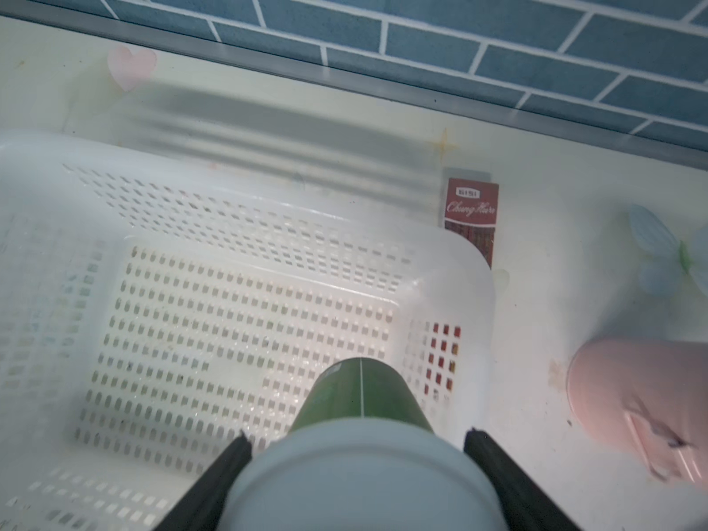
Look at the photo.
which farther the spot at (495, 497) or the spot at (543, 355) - the spot at (543, 355)
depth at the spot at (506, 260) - 295 mm
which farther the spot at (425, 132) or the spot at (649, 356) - the spot at (425, 132)
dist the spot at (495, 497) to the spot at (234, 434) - 257 mm
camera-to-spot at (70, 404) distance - 255 mm
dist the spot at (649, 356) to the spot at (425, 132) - 257 mm
